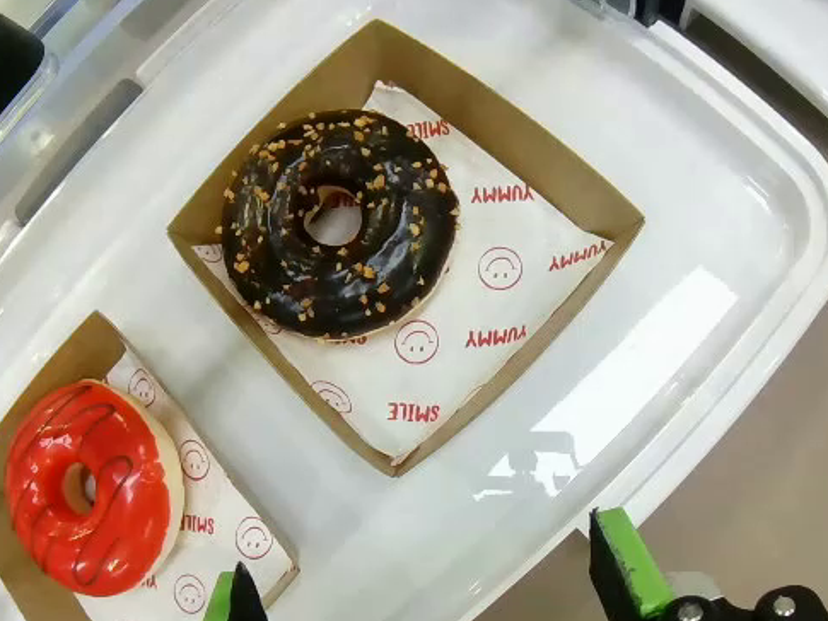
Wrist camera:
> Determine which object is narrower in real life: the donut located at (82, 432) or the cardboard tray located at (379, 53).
donut
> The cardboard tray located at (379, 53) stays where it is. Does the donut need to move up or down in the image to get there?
up
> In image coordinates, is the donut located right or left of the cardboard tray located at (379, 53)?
left
